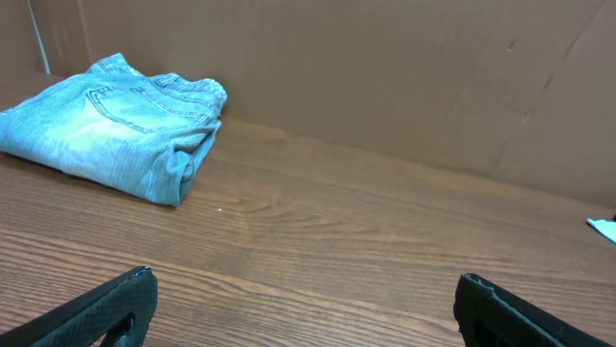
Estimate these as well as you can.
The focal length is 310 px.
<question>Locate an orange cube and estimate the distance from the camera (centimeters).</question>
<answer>I can't tell, because I don't see any orange cube.</answer>
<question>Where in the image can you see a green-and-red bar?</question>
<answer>This photo doesn't show any green-and-red bar.</answer>
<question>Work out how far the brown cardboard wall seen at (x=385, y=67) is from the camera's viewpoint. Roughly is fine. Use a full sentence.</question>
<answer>In camera coordinates, the brown cardboard wall seen at (x=385, y=67) has a depth of 54 cm.</answer>
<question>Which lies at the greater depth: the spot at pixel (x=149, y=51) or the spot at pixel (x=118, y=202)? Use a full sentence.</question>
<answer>In terms of distance to the camera, between the spot at pixel (x=149, y=51) and the spot at pixel (x=118, y=202) the larger belongs to the spot at pixel (x=149, y=51).</answer>
